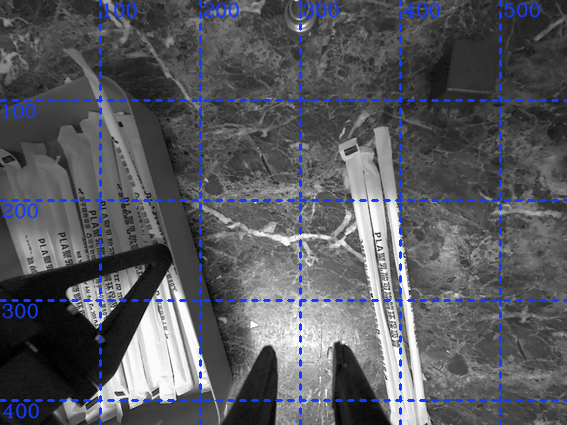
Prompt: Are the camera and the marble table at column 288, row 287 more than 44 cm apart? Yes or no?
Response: No

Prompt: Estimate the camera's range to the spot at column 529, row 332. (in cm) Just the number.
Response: 17.1

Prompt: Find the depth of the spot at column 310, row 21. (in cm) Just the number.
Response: 18.0

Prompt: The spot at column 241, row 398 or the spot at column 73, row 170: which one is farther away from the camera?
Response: spot at column 73, row 170

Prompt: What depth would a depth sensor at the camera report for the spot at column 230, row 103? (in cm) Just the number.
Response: 20.5

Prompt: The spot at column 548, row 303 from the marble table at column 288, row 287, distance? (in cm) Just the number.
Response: 20.4

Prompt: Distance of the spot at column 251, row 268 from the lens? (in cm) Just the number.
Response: 21.0

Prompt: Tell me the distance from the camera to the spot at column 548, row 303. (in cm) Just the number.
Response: 16.7

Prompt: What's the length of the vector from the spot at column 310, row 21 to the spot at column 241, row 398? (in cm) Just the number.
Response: 21.6

